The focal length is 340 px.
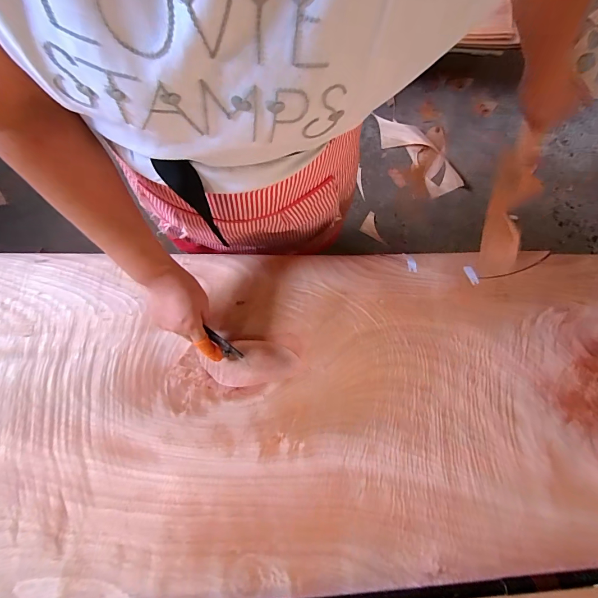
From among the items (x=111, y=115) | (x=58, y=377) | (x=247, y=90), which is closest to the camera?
(x=247, y=90)

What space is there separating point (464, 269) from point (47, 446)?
677mm

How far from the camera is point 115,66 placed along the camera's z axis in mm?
191

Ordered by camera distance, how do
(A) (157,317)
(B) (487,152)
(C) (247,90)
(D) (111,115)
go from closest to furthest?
(C) (247,90) → (D) (111,115) → (A) (157,317) → (B) (487,152)

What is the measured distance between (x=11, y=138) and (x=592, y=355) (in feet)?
2.446

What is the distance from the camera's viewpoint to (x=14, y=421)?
0.484m

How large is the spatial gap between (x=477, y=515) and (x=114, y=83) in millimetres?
613

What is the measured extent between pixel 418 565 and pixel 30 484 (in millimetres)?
541

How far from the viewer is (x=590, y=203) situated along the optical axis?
1412mm

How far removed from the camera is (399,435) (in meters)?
0.490

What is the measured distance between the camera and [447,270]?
0.553 metres

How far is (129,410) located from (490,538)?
0.532m

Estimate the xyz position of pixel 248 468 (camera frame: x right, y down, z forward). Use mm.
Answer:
(-71, 238, 475)

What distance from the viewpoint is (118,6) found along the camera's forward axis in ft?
0.545

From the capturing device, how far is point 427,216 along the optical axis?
1.325m

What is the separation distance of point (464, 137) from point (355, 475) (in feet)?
4.697

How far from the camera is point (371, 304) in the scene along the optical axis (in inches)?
20.99

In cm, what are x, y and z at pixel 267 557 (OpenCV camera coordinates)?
(-4.2, 34.8, 45.7)

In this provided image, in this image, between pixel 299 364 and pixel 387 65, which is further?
pixel 299 364

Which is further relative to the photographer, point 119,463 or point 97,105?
point 119,463

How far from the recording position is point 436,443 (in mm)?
488

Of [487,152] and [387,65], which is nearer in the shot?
[387,65]

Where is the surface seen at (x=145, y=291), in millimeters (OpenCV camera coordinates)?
(-239, -11, 526)
